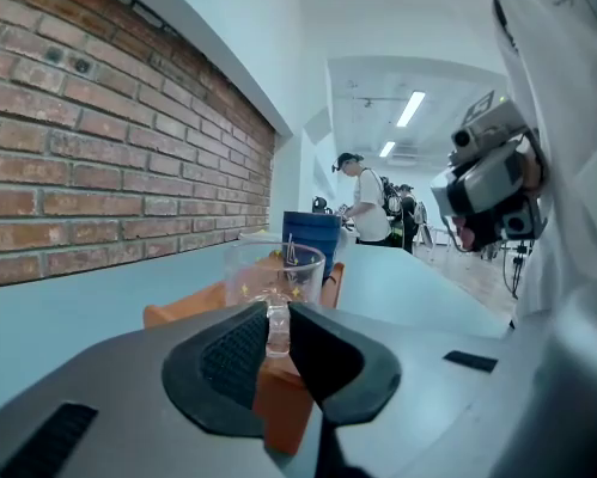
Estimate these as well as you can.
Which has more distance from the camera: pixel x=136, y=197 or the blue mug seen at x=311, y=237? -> pixel x=136, y=197
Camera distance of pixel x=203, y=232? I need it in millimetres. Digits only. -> 588
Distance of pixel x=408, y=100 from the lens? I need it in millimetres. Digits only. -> 2264
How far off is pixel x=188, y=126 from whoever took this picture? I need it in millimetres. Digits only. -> 431
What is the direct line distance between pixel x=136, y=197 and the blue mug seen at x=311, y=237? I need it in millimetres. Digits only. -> 432
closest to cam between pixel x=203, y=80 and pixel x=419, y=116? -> pixel x=203, y=80
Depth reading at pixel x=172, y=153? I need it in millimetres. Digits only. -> 402
